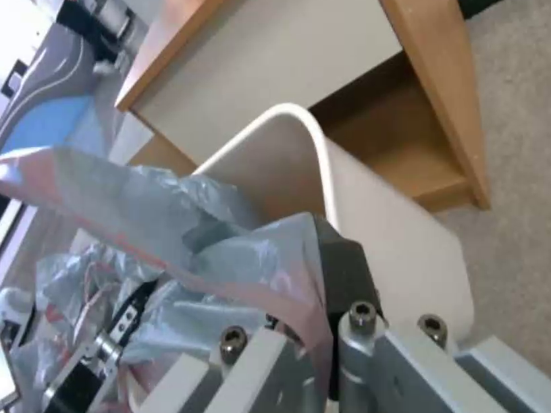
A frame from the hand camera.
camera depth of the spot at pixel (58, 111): 492.6 centimeters.
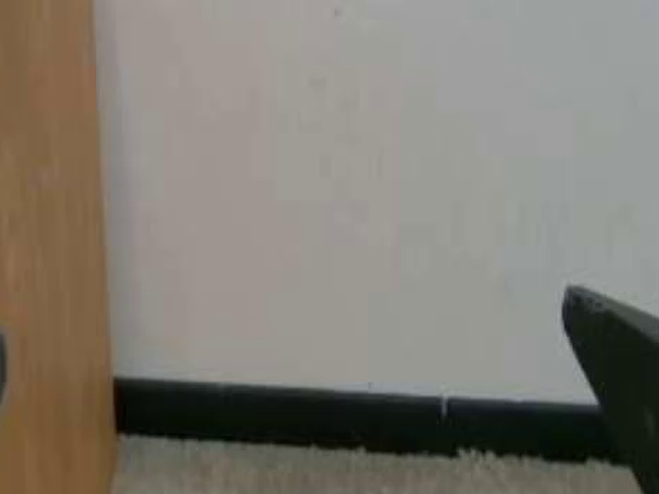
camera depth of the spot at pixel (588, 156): 72.2 centimeters.
